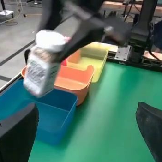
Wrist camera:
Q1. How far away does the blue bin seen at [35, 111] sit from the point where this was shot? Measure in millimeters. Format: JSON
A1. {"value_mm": 95}

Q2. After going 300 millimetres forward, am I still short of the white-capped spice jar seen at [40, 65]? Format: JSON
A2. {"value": false}

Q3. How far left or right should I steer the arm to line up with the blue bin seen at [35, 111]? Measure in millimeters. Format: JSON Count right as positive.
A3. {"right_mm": -34}

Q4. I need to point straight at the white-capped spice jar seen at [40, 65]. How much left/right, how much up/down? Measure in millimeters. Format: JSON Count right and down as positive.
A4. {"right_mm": -62, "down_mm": -3}

